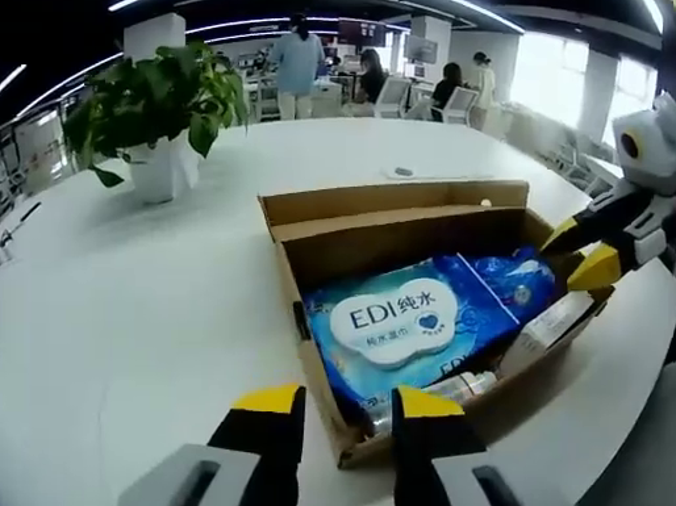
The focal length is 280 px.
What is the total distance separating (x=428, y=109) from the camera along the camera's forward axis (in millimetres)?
2745

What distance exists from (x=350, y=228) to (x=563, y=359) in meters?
0.267

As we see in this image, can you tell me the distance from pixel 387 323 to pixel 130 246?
0.390 m

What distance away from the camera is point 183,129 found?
1.260 ft

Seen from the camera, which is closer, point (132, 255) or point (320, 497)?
point (320, 497)

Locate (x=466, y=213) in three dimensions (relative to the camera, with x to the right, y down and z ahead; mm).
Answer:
(127, -40, 254)

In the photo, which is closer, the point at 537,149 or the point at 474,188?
the point at 474,188

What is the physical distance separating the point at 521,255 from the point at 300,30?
265.0 cm

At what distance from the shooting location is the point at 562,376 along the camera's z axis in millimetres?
192

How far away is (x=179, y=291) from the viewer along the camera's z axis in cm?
27.9

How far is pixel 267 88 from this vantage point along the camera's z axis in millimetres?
2447

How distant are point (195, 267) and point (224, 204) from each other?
15.7cm

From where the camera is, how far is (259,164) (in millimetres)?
573

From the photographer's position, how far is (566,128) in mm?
2882

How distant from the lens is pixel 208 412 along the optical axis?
0.178 meters

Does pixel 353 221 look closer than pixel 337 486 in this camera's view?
No

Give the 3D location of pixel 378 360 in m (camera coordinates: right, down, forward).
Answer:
(0.028, 0.078, 0.188)

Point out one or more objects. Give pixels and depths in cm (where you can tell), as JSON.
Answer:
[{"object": "brown shoe box", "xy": [311, 279], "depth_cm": 23.0}, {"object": "potted plant", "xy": [162, 104], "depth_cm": 31.1}, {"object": "round white table", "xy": [88, 312]}]
